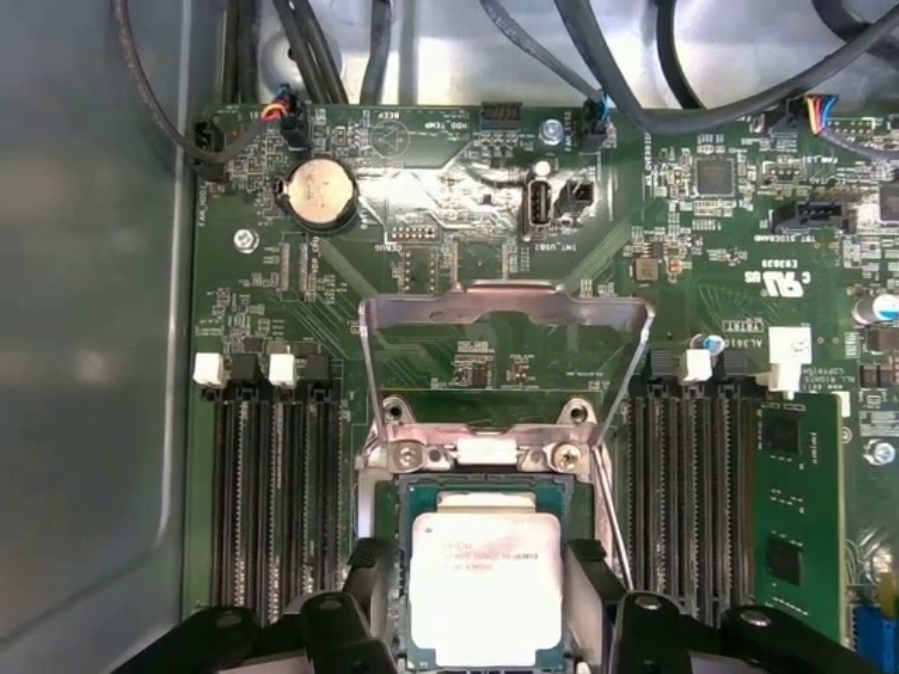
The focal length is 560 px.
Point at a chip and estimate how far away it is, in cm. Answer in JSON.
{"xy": [712, 172], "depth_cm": 17.4}
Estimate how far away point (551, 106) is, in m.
0.187
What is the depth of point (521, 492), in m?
0.161
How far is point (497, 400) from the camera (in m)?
0.169
